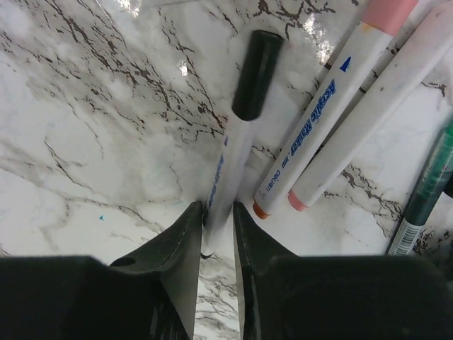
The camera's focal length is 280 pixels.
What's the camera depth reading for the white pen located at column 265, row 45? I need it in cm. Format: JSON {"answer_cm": 9.4}
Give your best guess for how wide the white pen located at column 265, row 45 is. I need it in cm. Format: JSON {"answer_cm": 1.3}
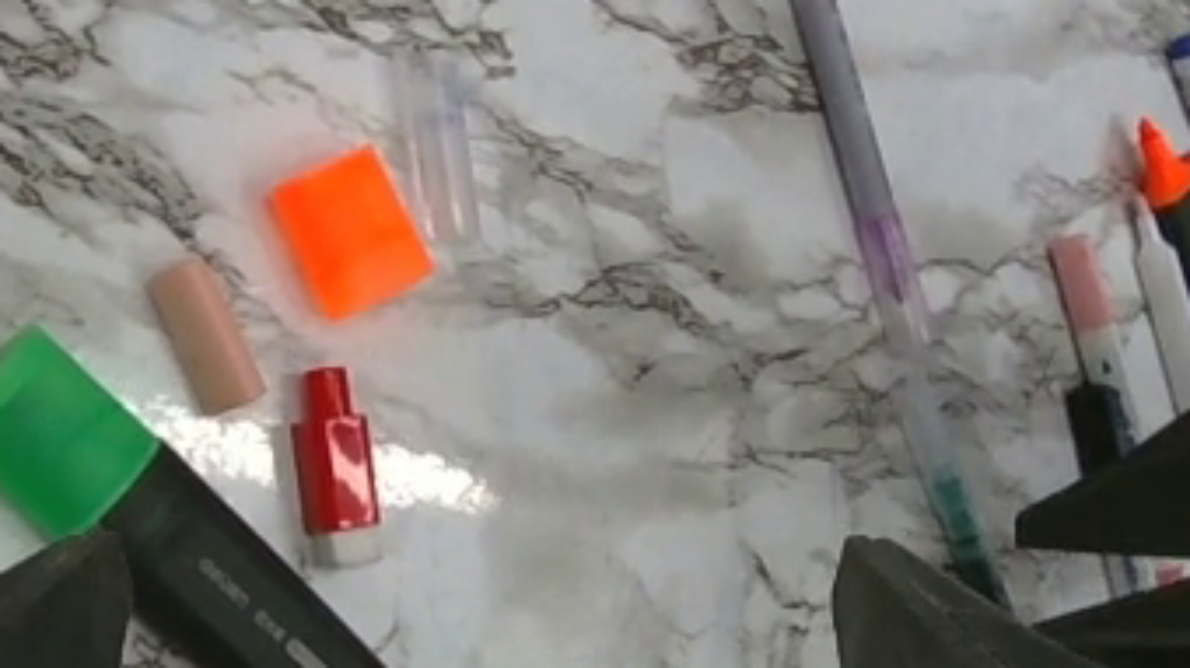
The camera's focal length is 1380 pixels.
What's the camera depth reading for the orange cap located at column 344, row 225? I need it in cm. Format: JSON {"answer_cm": 28.4}
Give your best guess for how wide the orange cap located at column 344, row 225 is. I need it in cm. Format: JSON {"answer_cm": 2.6}
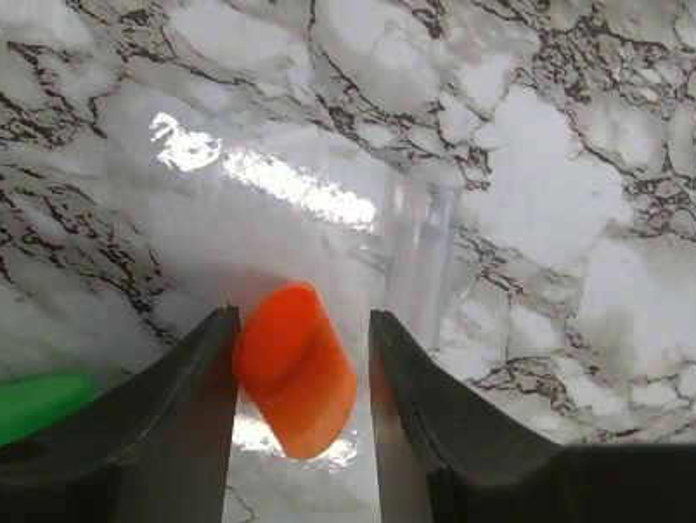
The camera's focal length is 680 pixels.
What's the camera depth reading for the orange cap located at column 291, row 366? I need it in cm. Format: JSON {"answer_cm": 13.6}
